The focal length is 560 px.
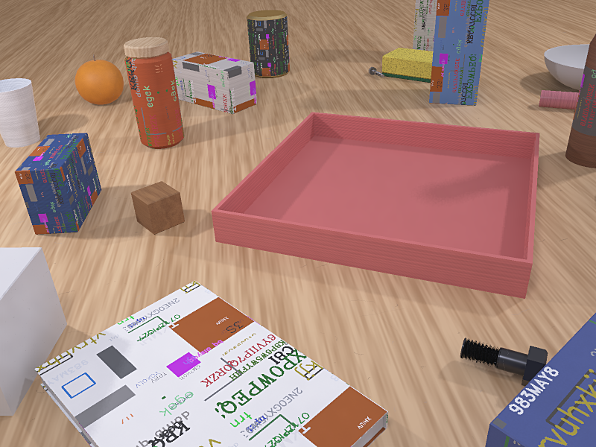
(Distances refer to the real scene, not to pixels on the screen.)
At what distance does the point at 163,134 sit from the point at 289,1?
115.4 cm

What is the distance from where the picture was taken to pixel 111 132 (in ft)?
2.787

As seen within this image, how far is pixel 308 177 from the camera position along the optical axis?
0.682 m

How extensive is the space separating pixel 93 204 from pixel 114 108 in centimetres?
34.7

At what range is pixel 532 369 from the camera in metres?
0.380

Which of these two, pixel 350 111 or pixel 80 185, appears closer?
pixel 80 185

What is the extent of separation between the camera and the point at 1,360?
1.233 feet

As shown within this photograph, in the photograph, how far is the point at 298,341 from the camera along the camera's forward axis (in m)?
0.442

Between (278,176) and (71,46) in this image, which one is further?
(71,46)

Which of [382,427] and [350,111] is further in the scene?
[350,111]

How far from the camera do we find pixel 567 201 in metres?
0.612

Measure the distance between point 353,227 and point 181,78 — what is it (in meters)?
0.504

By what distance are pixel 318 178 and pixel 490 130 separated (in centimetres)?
22.5

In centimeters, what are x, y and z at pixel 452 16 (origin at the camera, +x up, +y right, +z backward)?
(30.4, 22.7, -82.5)

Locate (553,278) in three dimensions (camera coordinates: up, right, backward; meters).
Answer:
(-0.048, 0.226, -0.497)

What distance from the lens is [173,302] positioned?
1.520 feet

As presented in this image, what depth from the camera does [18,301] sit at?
0.398 meters
